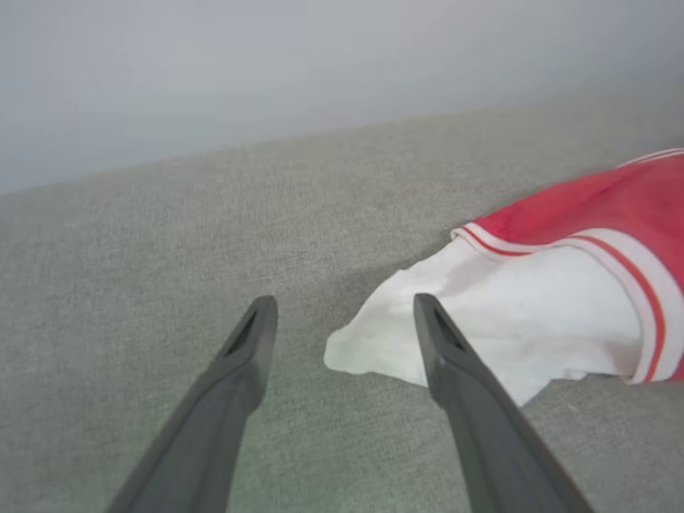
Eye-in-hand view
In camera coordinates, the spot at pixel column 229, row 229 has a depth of 22.6 centimeters.
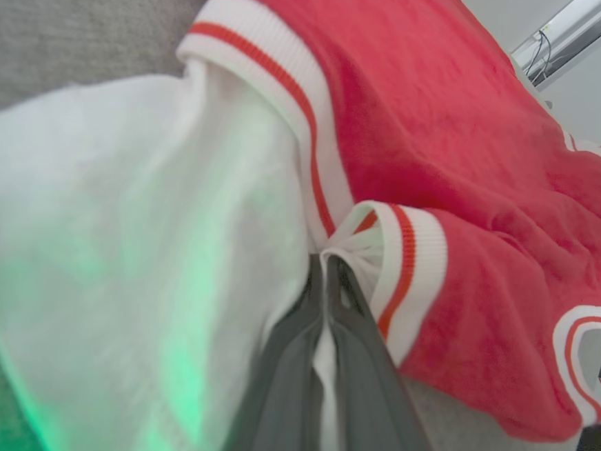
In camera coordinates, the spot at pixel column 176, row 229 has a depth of 6.9 centimeters.
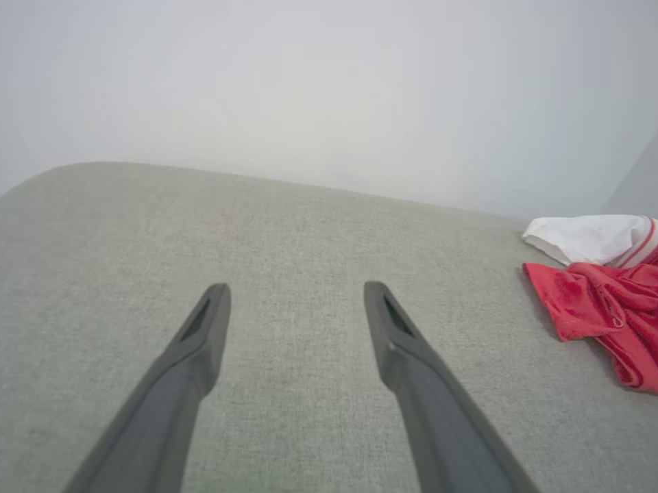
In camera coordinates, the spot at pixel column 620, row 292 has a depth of 30.3 centimeters.
